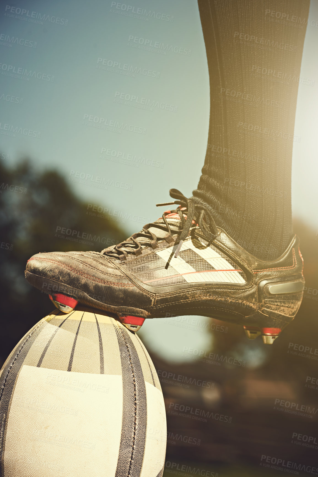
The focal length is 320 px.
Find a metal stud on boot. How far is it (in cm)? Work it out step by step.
Position in the image: (63, 302)
Edge pixels: (48, 295), (74, 307)
Size in pixels = √((74 - 48)² + (307 - 295)²) = 29 px
Actual size ≈ 2.7 cm
Depth = focal length · actual size / size in pixels = 320 · 2.7 / 29 = 29.8 cm
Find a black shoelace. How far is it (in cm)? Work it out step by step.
Position in the image: (185, 232)
Edge pixels: (105, 254), (208, 211)
Size in pixels = √((208 - 105)² + (254 - 211)²) = 112 px
Actual size ≈ 12.6 cm
Depth = focal length · actual size / size in pixels = 320 · 12.6 / 112 = 36.0 cm
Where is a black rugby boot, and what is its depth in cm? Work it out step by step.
Position in the image: (178, 274)
Edge pixels: (27, 267), (302, 282)
Size in pixels = √((302 - 27)² + (282 - 267)²) = 275 px
Actual size ≈ 30.1 cm
Depth = focal length · actual size / size in pixels = 320 · 30.1 / 275 = 35.0 cm
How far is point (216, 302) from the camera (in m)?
0.35
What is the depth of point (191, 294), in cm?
34.2
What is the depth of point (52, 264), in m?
0.31
